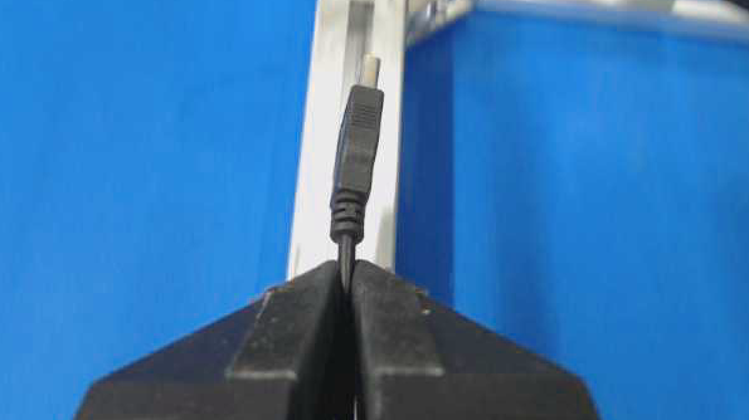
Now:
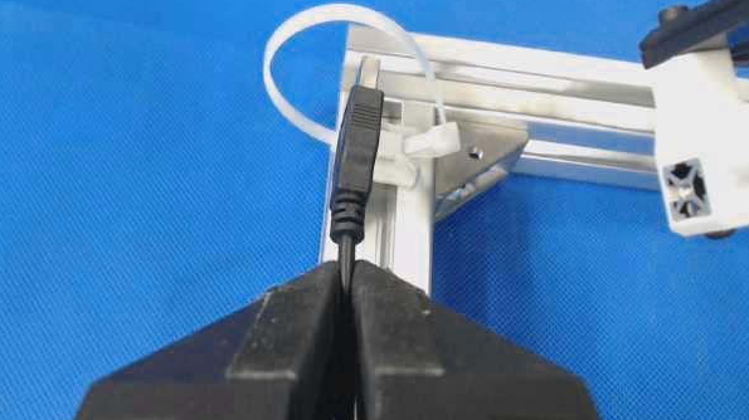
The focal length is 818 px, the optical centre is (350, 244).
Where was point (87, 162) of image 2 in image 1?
out of view
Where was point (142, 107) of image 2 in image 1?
out of view
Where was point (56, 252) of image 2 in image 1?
[82, 68]
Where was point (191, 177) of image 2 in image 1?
[197, 11]
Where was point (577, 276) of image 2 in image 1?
[532, 93]
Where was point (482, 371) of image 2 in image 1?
on the gripper
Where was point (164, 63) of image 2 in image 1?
out of view
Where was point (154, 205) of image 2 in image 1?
[165, 33]
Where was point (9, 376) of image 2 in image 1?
[48, 163]
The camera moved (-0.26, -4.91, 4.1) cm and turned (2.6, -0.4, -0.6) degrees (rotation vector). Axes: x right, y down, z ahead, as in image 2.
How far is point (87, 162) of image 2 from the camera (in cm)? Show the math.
In image 1: out of view, so can't triangulate
Depth by eye ~ 25.1 cm
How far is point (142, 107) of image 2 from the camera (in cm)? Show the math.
In image 1: out of view, so can't triangulate
Depth by eye ~ 26.4 cm
